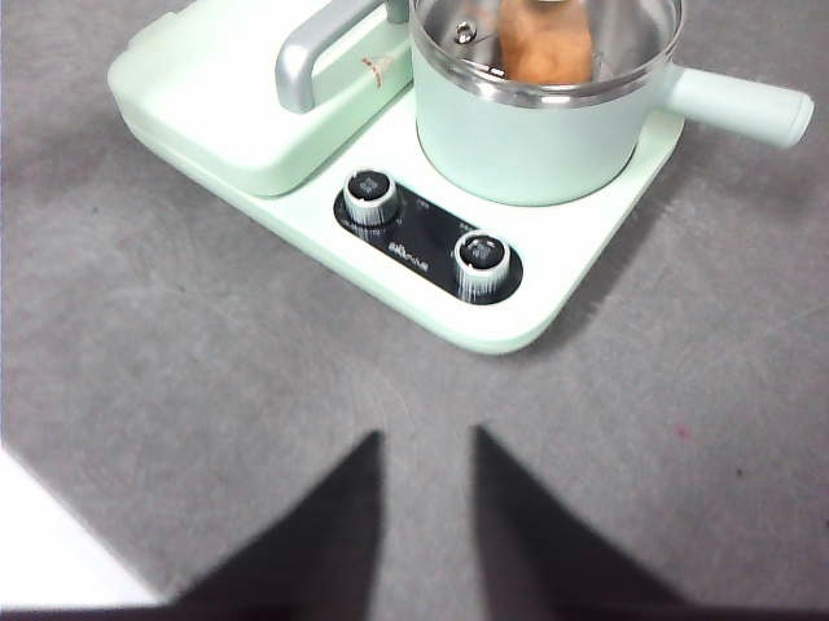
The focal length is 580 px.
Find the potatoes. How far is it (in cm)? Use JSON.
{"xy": [545, 45], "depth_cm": 33.5}
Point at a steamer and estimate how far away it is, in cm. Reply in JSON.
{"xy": [531, 136], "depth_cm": 32.5}
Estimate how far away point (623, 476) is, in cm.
34.4
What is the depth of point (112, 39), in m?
0.555
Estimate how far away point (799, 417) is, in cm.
35.9
